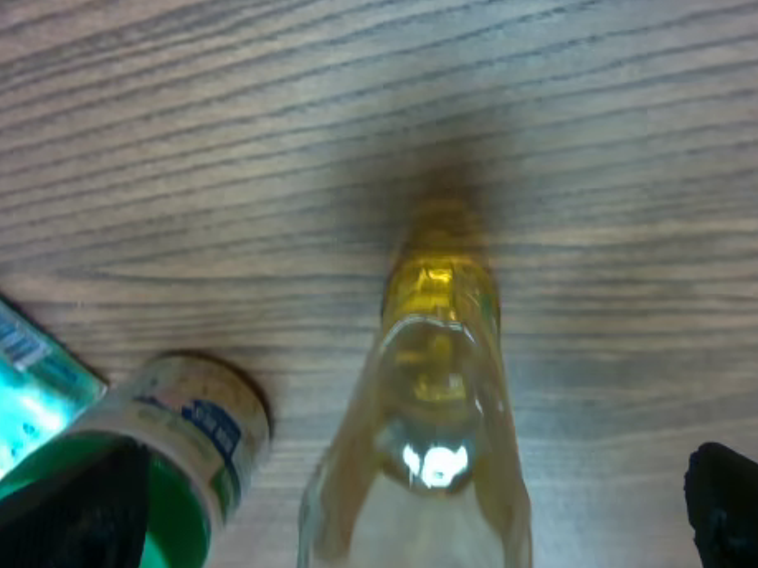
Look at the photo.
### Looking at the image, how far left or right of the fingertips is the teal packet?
Measured left/right from the fingertips, the teal packet sits 166mm left.

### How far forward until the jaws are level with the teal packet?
Along where the gripper points, the separation between its tips and the teal packet is 93mm.

